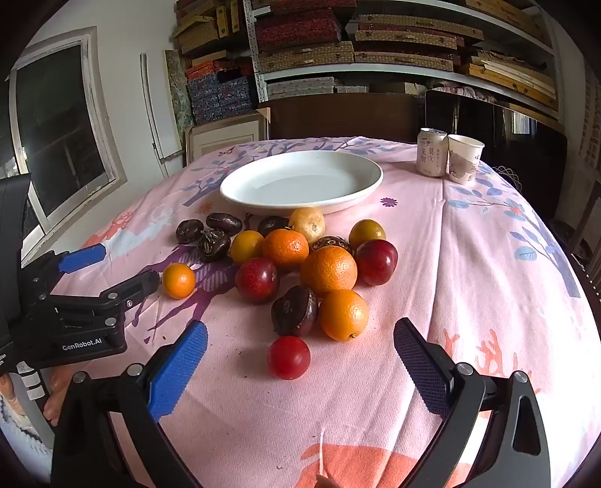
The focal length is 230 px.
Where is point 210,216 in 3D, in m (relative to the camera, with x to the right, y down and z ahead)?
(-0.113, -0.048, 0.267)

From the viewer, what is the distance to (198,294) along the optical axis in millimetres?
218

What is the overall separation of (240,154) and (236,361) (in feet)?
1.965

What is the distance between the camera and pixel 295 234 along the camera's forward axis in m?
0.210

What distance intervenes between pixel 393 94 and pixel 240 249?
117.8 centimetres

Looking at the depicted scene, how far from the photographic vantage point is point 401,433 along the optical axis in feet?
0.322

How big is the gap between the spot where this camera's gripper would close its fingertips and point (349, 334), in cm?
3.9

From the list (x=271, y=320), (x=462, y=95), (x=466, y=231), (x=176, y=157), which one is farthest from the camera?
(x=176, y=157)

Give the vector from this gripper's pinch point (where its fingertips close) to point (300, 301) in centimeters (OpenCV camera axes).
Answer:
(-0.2, -0.4, 3.2)

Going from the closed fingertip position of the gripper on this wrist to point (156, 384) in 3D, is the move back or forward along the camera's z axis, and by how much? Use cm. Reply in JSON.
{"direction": "back", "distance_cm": 7.1}

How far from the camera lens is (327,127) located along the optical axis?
1110mm

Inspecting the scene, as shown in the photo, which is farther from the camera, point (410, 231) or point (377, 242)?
point (410, 231)

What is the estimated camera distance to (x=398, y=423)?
0.341 ft

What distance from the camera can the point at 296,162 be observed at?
0.437 meters

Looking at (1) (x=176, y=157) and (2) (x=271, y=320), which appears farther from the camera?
(1) (x=176, y=157)

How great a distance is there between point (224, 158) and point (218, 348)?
604mm

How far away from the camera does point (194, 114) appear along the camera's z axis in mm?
1330

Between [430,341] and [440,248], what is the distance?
12.1cm

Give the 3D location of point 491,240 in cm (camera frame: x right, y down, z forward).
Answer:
(23.1, -2.0, 21.4)

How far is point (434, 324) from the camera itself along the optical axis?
155 mm

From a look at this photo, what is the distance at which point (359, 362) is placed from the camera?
14.4 centimetres

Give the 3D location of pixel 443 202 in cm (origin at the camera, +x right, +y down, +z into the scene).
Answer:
(21.2, -8.1, 29.7)

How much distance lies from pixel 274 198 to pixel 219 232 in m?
0.124

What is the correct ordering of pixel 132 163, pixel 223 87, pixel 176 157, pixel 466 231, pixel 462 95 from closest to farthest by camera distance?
1. pixel 466 231
2. pixel 462 95
3. pixel 132 163
4. pixel 223 87
5. pixel 176 157

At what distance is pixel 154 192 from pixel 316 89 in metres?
1.059

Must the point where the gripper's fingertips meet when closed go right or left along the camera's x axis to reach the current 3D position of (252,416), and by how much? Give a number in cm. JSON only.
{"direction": "left", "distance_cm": 3.3}

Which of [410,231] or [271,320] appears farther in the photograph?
[410,231]
